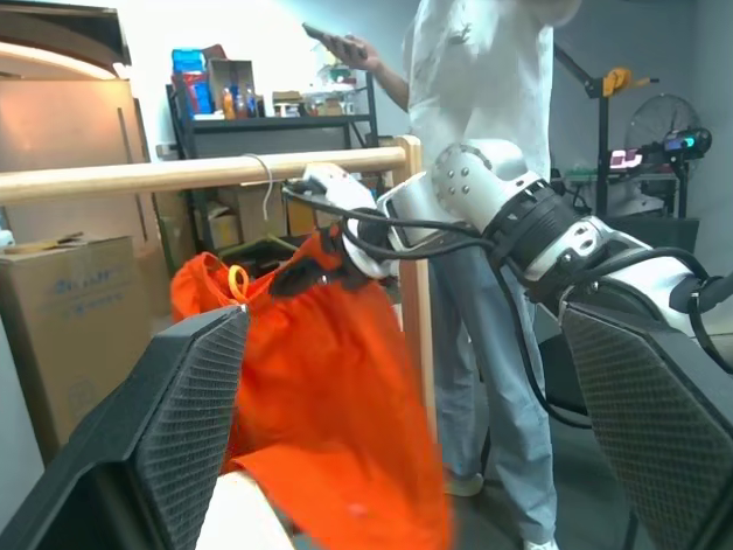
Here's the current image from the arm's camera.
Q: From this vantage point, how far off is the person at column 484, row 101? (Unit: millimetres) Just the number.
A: 893
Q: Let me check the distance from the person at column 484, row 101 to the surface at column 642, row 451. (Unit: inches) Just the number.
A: 36.1
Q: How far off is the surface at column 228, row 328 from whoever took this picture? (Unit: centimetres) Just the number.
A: 9.3
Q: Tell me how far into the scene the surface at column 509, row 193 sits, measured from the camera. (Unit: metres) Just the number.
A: 0.316
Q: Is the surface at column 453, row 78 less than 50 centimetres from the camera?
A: No.
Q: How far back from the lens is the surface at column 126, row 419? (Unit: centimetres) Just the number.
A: 6.3
